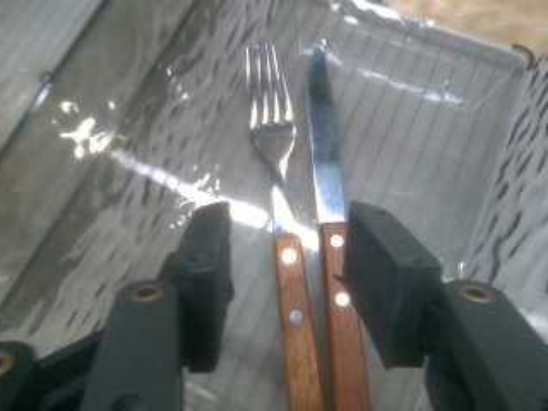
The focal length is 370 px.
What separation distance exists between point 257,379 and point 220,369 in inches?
0.73

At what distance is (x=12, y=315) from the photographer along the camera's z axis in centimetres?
11.3

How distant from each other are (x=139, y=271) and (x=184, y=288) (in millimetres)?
125

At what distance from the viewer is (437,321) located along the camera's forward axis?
0.07 meters

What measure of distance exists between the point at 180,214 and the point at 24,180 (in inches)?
2.97

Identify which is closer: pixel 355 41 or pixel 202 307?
pixel 202 307

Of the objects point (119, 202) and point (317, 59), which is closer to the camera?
point (119, 202)

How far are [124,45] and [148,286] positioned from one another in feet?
0.43

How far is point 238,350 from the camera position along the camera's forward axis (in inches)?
6.97

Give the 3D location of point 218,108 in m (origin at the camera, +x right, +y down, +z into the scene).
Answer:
(-0.031, -0.054, 0.207)

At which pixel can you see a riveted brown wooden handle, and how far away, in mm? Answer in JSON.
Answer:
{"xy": [295, 300], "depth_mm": 172}

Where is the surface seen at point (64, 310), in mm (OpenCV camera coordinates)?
(-83, 42, 142)

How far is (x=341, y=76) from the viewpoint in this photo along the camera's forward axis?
21.7cm

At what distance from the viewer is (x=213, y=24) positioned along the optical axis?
0.20m

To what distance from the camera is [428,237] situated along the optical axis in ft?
0.63

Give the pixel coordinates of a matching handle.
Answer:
(338, 273)

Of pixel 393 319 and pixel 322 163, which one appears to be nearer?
pixel 393 319

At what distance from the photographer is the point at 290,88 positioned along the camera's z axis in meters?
0.22

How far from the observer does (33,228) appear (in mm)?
151
